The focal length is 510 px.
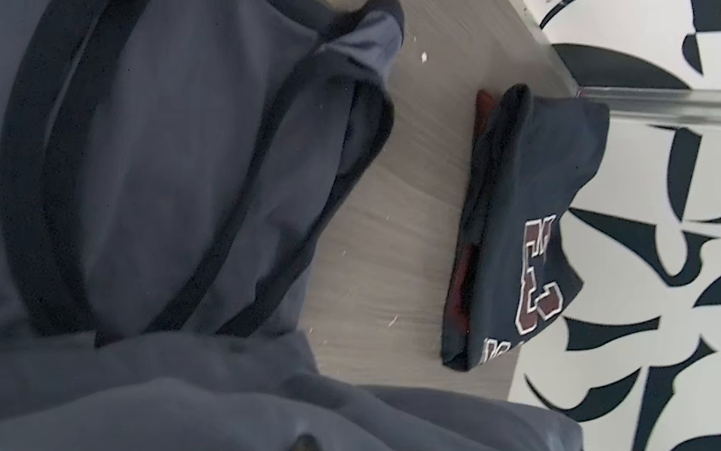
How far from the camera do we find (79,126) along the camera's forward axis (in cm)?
19.9

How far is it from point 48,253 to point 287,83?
0.524ft

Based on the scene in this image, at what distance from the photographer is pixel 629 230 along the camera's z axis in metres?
0.74

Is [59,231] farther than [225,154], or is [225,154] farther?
[225,154]

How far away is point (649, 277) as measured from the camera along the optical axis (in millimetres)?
730

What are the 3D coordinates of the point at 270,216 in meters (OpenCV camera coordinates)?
(-0.058, -0.006, 0.311)

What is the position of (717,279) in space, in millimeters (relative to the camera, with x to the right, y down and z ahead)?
(408, 55, 698)

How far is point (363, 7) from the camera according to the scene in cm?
33.4

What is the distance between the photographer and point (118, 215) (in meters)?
0.23

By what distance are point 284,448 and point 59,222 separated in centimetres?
16.5

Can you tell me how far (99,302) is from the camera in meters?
0.23

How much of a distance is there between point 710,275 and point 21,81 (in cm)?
75.9

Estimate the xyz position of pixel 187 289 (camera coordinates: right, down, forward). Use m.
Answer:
(-0.097, 0.033, 0.270)

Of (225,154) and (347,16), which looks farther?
(347,16)

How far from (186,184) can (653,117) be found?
674mm

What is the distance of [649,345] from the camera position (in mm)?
726

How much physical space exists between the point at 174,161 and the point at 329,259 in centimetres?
15.4

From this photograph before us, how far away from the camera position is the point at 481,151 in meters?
0.52

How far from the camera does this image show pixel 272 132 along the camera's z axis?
0.951 ft

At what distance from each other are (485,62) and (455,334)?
25.1 cm

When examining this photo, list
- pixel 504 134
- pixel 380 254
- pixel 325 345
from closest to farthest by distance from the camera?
pixel 325 345 < pixel 380 254 < pixel 504 134

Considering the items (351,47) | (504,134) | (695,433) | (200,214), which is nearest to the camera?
(200,214)

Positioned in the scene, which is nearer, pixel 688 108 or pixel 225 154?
pixel 225 154
